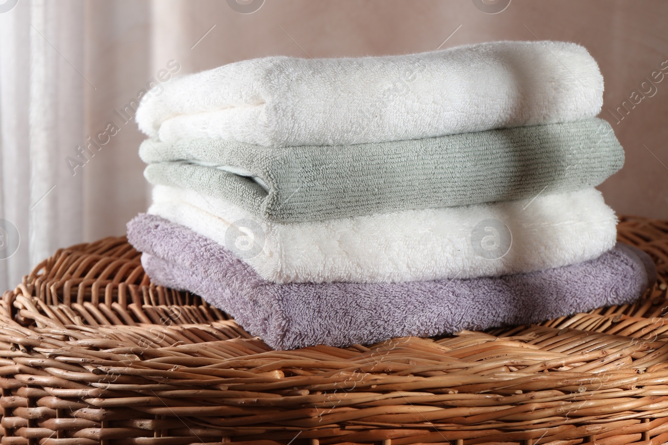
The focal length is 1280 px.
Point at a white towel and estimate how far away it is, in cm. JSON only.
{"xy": [405, 239], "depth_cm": 88.7}
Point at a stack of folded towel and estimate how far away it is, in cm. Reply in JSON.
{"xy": [384, 191], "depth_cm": 88.2}
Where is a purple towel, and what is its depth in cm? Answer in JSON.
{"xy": [380, 301], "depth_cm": 86.1}
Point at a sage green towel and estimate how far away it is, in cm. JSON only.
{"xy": [389, 170], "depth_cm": 88.3}
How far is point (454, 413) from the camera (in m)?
0.77
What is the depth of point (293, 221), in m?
0.86
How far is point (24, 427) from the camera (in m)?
0.83
